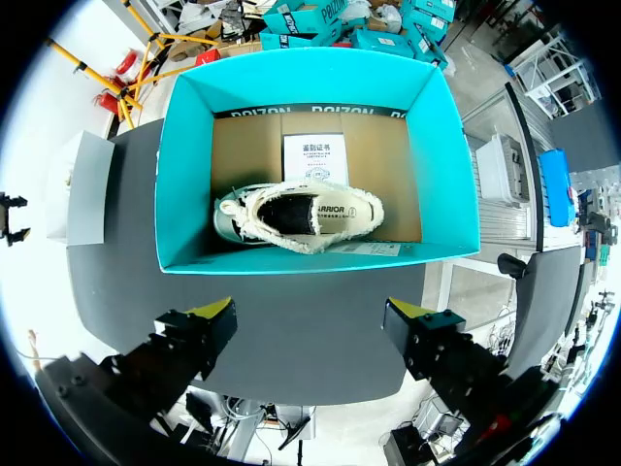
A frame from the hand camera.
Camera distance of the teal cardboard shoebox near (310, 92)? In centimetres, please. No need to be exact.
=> 28 centimetres
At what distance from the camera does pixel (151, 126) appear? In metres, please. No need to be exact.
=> 0.34 metres
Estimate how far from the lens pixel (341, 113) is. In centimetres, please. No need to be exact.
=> 34 centimetres
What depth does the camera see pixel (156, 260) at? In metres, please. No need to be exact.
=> 0.35 metres
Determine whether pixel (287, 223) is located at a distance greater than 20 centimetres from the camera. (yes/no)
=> Yes
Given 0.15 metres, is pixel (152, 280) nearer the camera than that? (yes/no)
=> No
